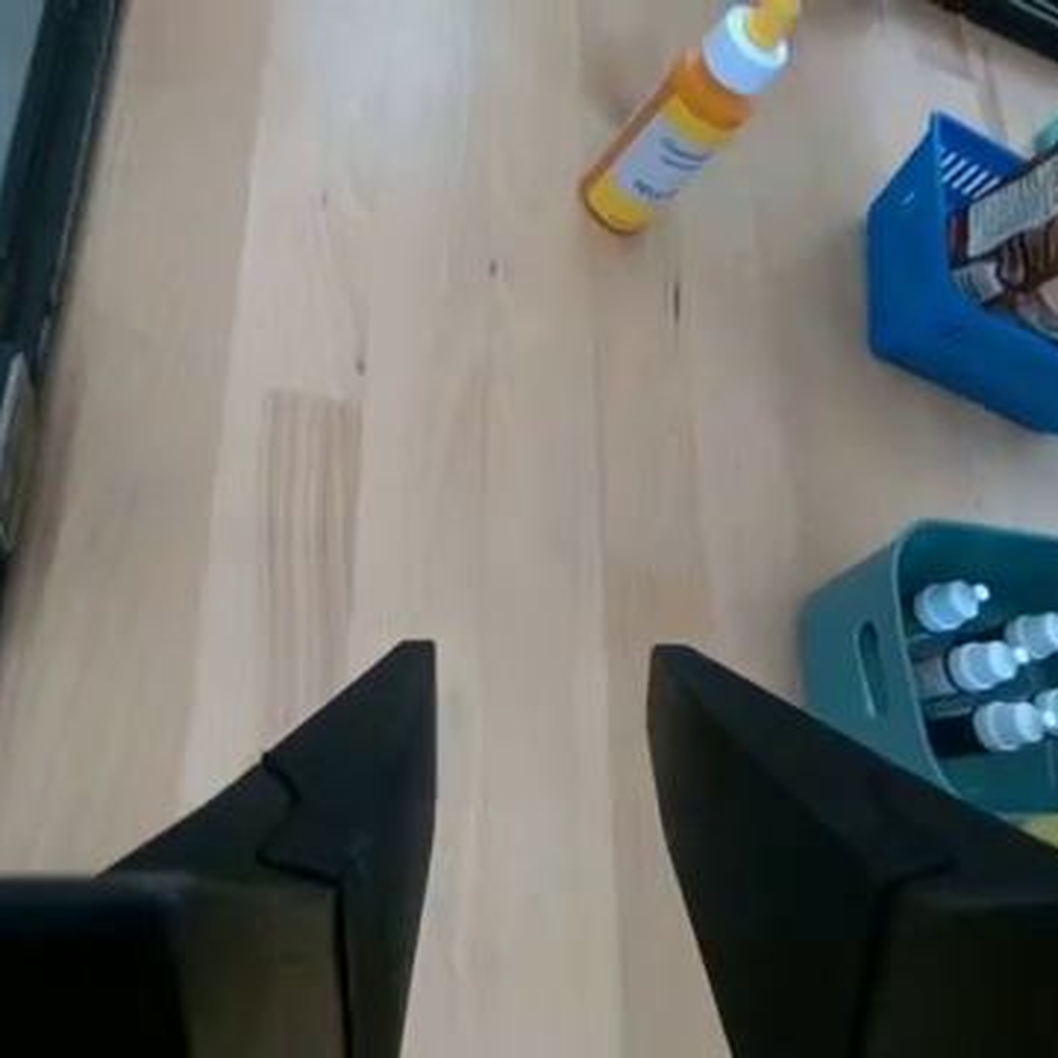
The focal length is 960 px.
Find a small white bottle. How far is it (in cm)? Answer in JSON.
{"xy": [974, 665], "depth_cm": 36.0}
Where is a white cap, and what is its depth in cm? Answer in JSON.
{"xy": [947, 603], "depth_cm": 35.9}
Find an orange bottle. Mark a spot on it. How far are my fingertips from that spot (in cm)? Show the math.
Where the fingertips would meet: pixel (554, 686), depth ~ 10.9 cm
Orange bottle: pixel (697, 107), depth ~ 35.0 cm
Ahead = object depth - fingertip depth = 35.0 - 10.9 = 24.1 cm
Right of the fingertips ~ 7.7 cm
Down from the fingertips ~ -17.2 cm
Distance = sqrt(ahead**2 + right**2 + down**2) = sqrt(24.1**2 + 7.7**2 + (-17.2)**2) = 30.6 cm
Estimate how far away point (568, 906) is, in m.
0.30
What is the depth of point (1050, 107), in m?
0.61
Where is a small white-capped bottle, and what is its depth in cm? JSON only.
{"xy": [1000, 724], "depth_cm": 35.3}
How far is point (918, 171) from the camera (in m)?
0.43
